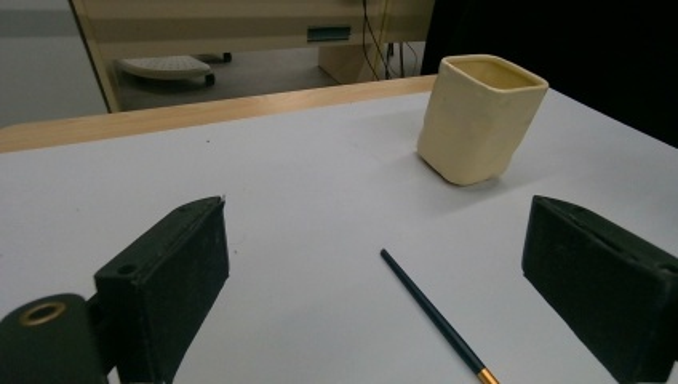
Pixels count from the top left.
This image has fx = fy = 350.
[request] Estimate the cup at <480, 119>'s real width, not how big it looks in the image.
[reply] about 10 centimeters
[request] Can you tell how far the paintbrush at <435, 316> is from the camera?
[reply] about 24 centimeters
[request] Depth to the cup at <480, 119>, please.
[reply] about 31 centimeters
